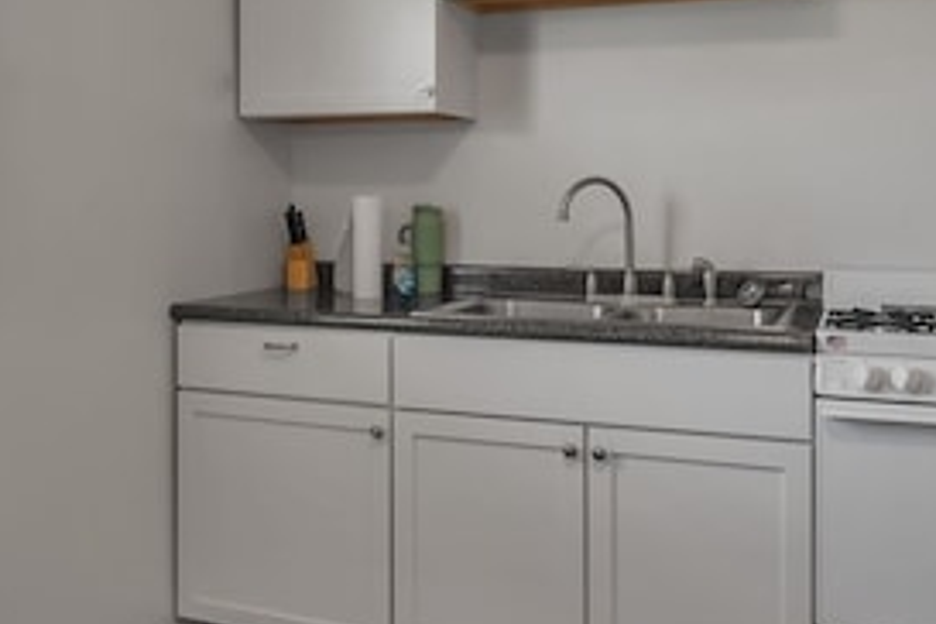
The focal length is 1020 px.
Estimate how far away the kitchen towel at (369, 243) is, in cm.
292.0
